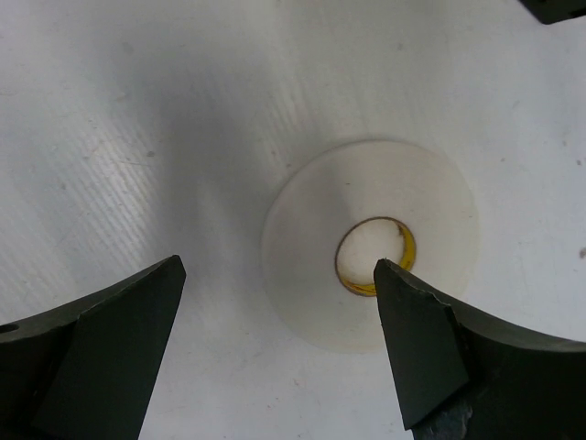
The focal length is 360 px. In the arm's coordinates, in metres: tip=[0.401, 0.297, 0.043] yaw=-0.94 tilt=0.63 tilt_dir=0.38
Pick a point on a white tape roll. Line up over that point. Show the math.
White tape roll: at (311, 266)
Going straight down, the gripper lands at: (271, 246)
Offset right in the picture: about 0.020 m
Offset up in the picture: about -0.011 m
Picture right, in the arm's axes = (cos(yaw), sin(yaw)) = (cos(-0.94), sin(-0.94)) = (0.590, -0.808)
Picture up, in the arm's axes = (-sin(yaw), cos(yaw)) = (0.808, 0.590)
Move = offset right * picture right + offset up * picture up = 0.020 * (0.590, -0.808) + (-0.011) * (0.808, 0.590) = (0.003, -0.023) m
New position = tip + move = (0.401, 0.297) + (0.003, -0.023) = (0.404, 0.274) m
Length of the move = sqrt(0.003^2 + (-0.023)^2) = 0.023 m
Lined up before the move (within 0.02 m)? 0.023 >= 0.02, so no
